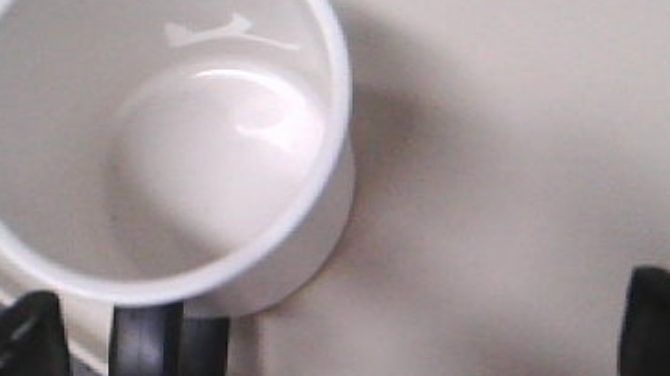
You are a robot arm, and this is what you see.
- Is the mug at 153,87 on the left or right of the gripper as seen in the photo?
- left
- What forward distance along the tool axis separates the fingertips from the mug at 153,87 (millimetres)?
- 183mm
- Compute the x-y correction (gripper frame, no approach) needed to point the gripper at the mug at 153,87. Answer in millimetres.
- left: 65mm, down: 30mm
